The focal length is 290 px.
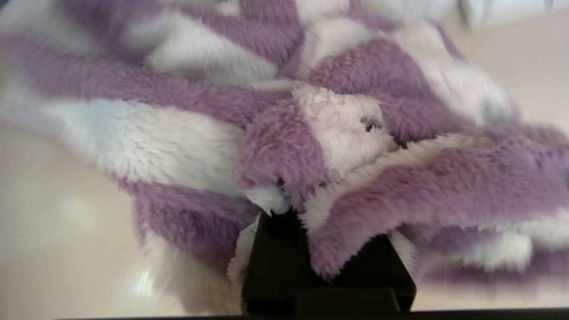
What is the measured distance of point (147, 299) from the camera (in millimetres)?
138

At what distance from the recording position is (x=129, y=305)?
0.451 ft

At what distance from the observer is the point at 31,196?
14.4 centimetres

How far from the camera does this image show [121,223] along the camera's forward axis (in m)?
0.144

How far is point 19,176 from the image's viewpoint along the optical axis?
0.145 metres
